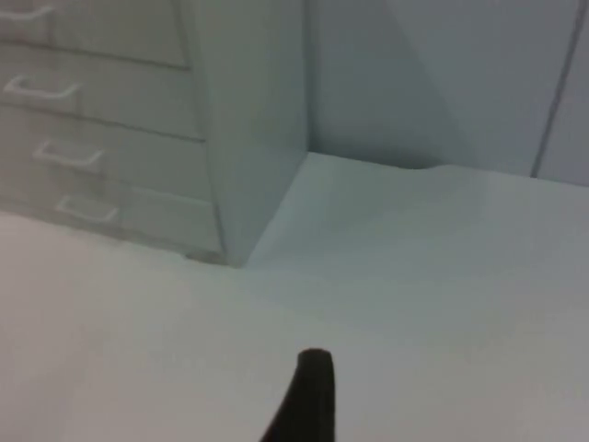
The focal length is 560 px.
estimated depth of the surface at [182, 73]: 0.480 meters.
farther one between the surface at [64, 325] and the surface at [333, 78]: The surface at [333, 78].
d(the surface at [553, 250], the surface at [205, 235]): 0.408 meters.
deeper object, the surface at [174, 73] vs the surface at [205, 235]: The surface at [205, 235].
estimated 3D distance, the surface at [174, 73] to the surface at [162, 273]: 0.247 meters.
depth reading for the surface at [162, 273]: 0.642 meters.
